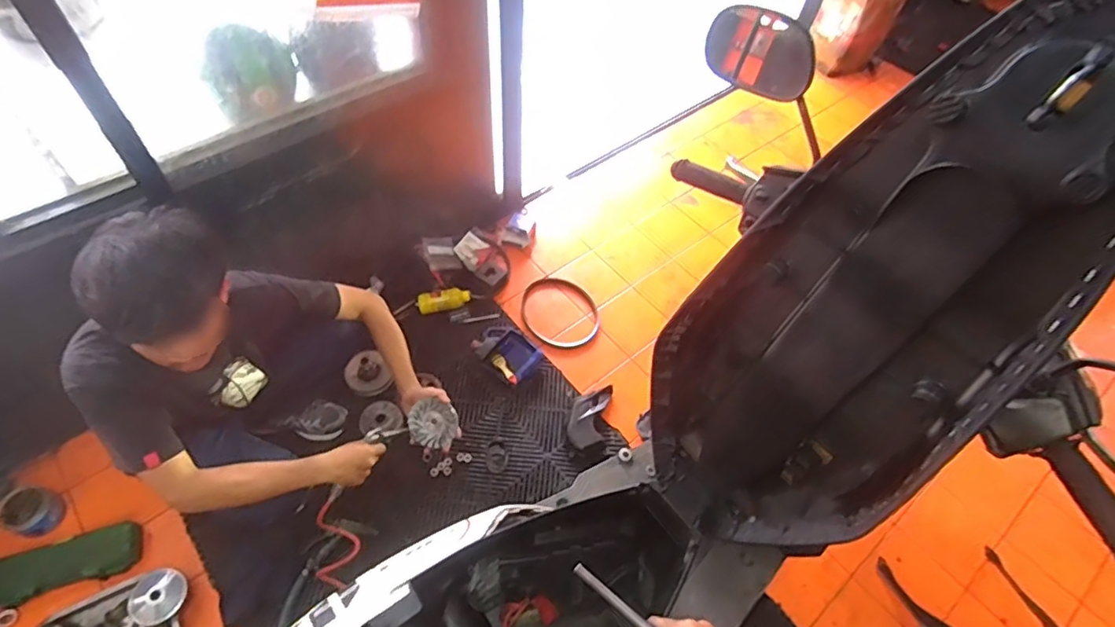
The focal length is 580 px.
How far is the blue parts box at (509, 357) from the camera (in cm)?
168.5
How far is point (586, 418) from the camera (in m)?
1.563
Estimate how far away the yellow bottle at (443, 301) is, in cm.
179.2
